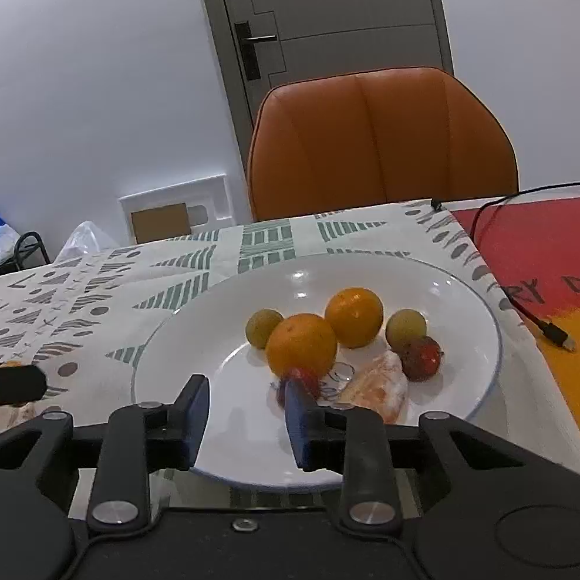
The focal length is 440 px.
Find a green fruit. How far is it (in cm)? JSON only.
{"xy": [253, 329], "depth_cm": 29.1}
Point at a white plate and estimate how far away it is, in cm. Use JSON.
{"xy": [243, 448], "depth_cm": 21.8}
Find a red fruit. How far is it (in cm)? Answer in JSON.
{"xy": [423, 353], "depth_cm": 22.1}
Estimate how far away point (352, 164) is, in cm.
73.1
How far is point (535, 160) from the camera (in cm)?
102.8
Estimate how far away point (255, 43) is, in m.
1.474
